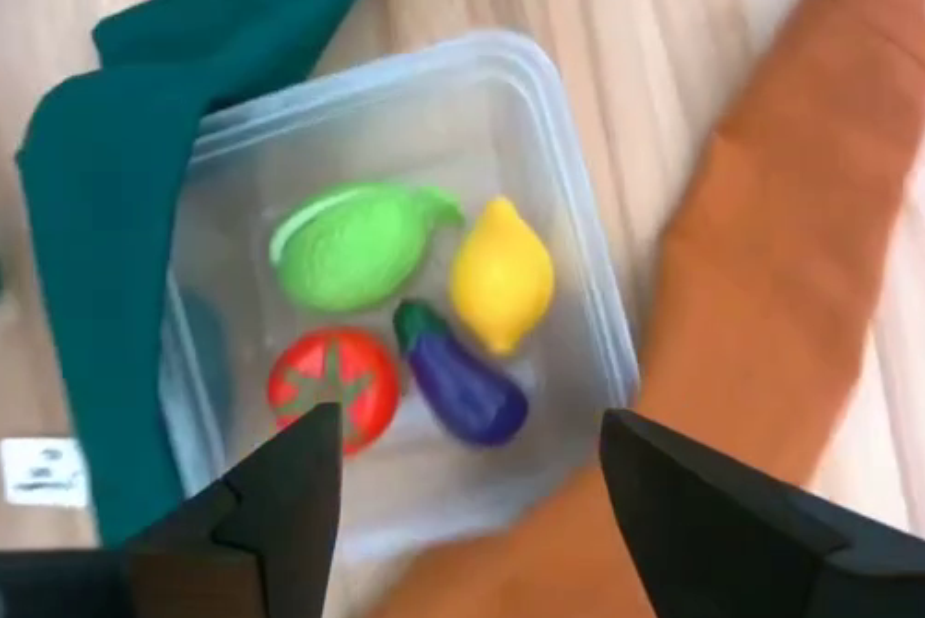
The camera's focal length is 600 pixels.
**Question:** Is the red tomato at pixel (334, 388) found to the left or right of the yellow lemon in this wrist-cam image?
**Answer:** Left

**Question:** Hey, is the purple eggplant more than 300 mm away from the gripper's fingertips if you measure in a straight line?
**Answer:** No

**Question:** The purple eggplant remains still. In the picture, must the yellow lemon travel down or up to get to it?
**Answer:** Down

